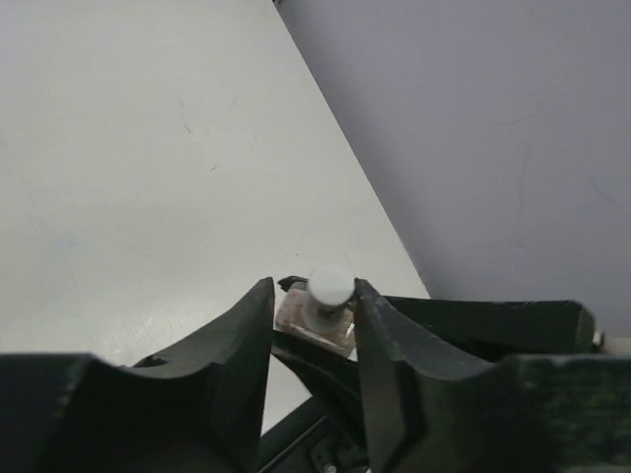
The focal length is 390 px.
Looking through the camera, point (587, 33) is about 46.1 cm away.
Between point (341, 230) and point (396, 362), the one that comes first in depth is point (396, 362).
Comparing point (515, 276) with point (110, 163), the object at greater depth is point (515, 276).
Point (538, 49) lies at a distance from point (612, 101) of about 11.3 cm.
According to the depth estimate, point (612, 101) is 46.5 cm from the camera.
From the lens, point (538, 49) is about 50.0 cm away.
